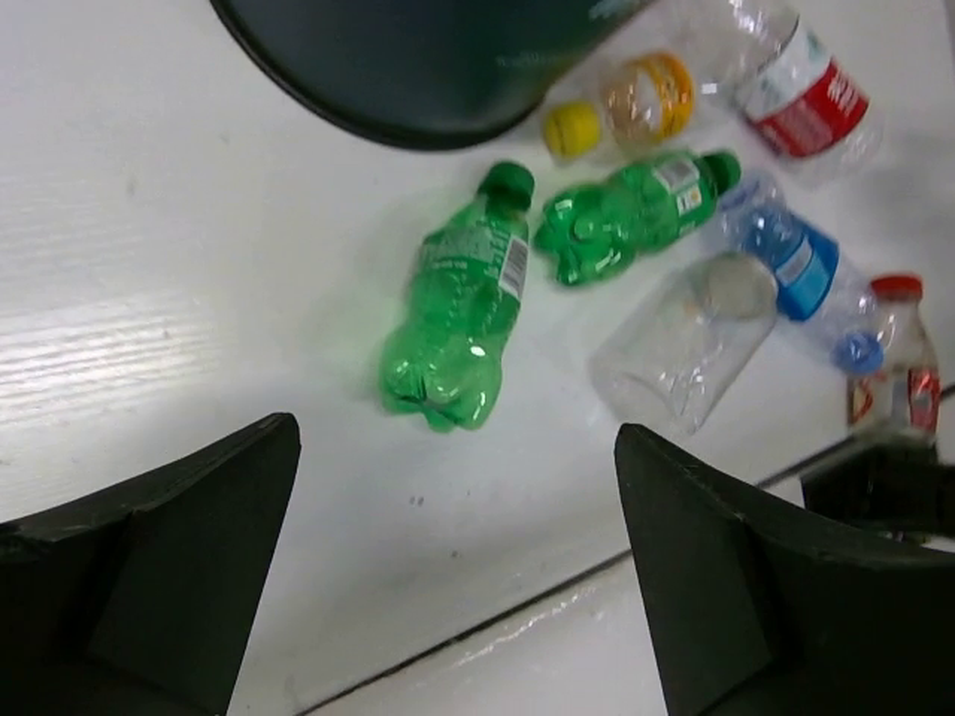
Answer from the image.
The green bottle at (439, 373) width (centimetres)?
5.5 cm
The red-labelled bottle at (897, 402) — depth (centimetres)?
49.3 cm
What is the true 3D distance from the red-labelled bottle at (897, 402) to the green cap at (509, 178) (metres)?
0.399 m
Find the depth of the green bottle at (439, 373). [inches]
10.7 in
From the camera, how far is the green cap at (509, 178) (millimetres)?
336 mm
